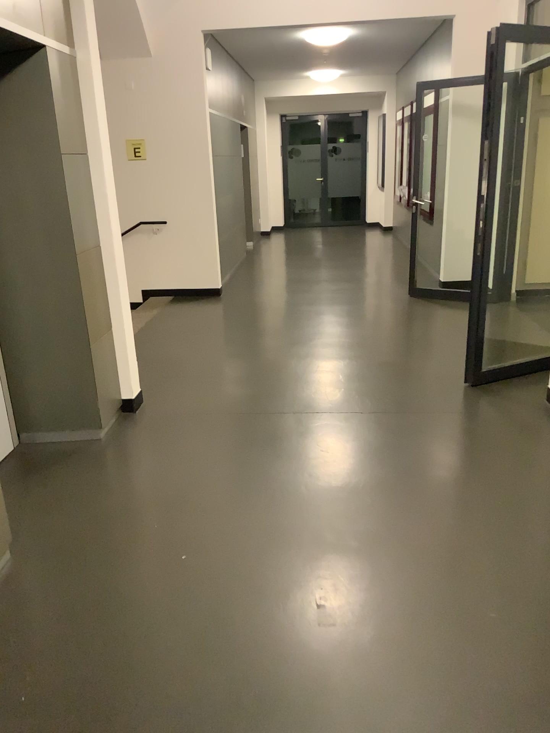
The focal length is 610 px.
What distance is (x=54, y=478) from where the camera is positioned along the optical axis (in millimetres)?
3145

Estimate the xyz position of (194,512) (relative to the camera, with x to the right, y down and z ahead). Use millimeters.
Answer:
(-361, 705, 2779)

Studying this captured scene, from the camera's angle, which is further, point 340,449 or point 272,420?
point 272,420

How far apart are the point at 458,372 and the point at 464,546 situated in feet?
6.81

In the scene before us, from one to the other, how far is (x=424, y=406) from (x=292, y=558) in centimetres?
170

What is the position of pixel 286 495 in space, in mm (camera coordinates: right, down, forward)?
(60, 651, 2887)

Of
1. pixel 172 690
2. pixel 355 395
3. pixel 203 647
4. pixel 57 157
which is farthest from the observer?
pixel 355 395

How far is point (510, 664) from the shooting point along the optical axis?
1.89m

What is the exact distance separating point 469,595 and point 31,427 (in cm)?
256

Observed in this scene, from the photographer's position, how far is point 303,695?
1.79 meters

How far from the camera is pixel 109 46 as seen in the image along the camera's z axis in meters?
3.89

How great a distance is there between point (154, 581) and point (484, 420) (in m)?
2.15

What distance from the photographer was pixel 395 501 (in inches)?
110

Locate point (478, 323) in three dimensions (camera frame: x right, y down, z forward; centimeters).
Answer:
(138, -24, 411)

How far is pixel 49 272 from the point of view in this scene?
325 centimetres

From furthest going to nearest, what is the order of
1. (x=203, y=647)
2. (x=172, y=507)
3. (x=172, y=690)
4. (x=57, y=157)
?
1. (x=57, y=157)
2. (x=172, y=507)
3. (x=203, y=647)
4. (x=172, y=690)

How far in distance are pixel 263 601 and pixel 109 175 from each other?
8.43 ft

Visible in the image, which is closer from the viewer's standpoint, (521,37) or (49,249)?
(49,249)

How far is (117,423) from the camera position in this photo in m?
3.75

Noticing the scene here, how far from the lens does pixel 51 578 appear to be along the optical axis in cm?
237

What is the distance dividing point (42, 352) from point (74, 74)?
1476 millimetres

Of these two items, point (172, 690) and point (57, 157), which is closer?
point (172, 690)

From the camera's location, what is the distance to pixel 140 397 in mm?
4105
